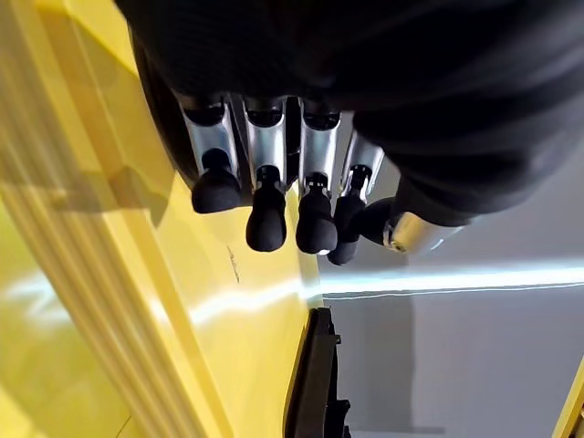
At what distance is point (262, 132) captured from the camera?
0.12 metres

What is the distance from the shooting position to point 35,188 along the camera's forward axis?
12.6 centimetres

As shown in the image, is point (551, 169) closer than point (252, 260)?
Yes

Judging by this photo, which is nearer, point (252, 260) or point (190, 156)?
point (190, 156)

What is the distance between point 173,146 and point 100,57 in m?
0.05

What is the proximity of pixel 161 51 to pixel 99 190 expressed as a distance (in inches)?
3.29

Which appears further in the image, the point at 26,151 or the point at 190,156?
the point at 190,156

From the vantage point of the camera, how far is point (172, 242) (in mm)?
168

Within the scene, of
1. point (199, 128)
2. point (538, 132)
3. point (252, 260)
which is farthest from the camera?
point (252, 260)

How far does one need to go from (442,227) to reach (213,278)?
171 millimetres

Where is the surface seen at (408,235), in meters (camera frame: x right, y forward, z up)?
(0.040, 0.105, 0.000)

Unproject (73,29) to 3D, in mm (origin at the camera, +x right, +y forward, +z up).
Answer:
(-92, 115, 84)

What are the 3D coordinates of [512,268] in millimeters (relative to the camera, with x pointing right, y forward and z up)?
(615, 823, -96)

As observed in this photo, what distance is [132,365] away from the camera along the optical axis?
0.552ft

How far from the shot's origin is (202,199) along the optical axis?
122 millimetres

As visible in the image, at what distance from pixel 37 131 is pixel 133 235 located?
55 millimetres

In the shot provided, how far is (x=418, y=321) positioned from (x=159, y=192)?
955 millimetres

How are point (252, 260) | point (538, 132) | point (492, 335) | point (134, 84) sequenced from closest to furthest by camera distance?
point (538, 132) < point (134, 84) < point (252, 260) < point (492, 335)

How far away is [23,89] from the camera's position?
0.11 m

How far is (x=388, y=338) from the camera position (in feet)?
3.21

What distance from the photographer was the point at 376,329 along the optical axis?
3.200 ft

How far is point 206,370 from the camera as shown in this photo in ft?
0.63

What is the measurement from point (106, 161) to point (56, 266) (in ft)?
0.20
